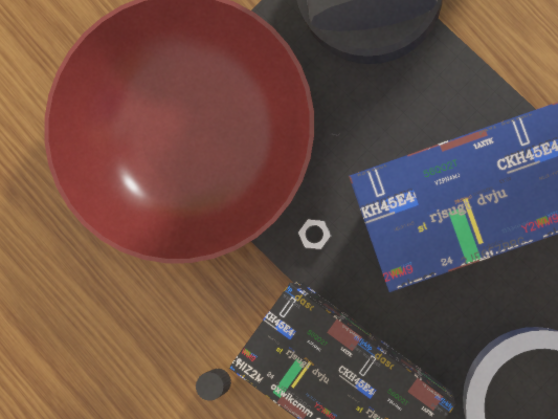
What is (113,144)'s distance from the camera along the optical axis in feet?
2.470

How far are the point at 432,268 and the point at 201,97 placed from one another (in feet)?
0.926

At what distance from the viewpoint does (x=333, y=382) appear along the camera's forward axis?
2.164 ft

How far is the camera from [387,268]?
1.744ft

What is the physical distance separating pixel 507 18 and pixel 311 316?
253 mm

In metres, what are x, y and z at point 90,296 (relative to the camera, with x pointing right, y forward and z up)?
(-0.133, 0.762, -0.062)

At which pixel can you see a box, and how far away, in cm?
(523, 179), 52.6 cm

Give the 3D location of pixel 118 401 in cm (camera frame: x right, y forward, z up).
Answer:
(-11.2, 75.4, -13.4)

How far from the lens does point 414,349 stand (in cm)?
72.8

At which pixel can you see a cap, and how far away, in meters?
[213,384], 0.716 meters

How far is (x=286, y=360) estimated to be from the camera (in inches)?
26.15

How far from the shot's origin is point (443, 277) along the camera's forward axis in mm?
729

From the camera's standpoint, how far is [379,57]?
719 mm

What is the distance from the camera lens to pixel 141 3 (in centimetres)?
71.2
